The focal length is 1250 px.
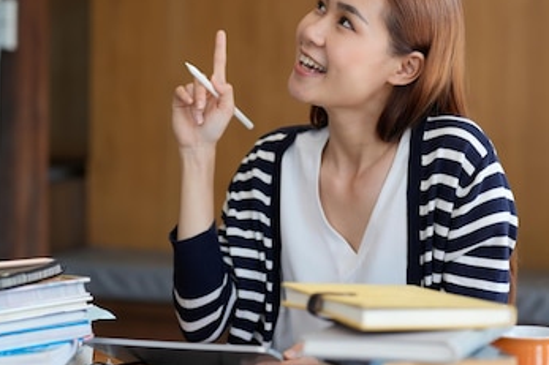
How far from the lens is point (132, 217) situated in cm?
460

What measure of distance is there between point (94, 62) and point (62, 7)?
687 millimetres

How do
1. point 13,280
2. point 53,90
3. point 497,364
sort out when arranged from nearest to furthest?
1. point 497,364
2. point 13,280
3. point 53,90

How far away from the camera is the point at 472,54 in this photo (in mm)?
4237

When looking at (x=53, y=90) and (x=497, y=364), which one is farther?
(x=53, y=90)

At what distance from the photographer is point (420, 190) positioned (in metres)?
2.13

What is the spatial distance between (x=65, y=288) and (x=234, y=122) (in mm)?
2836

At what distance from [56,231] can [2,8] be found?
89cm

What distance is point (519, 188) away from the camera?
4223mm

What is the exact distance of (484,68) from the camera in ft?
13.8

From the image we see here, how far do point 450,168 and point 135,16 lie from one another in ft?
8.64

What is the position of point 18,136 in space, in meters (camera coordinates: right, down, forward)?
(-0.83, -0.15, 4.02)

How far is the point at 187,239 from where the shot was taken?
6.96ft

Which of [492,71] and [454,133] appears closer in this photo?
[454,133]

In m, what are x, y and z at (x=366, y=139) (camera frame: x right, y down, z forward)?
(0.16, -0.08, 2.26)

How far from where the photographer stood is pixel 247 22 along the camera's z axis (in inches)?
174

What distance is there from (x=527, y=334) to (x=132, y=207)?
3.09 m

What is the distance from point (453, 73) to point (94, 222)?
2632 millimetres

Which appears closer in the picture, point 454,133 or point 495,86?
point 454,133

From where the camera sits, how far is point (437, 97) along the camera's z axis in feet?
7.28

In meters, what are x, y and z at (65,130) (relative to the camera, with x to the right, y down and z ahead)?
(-0.88, -0.22, 5.23)

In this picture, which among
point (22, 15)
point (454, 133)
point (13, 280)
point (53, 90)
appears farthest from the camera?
point (53, 90)

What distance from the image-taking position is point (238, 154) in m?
4.43
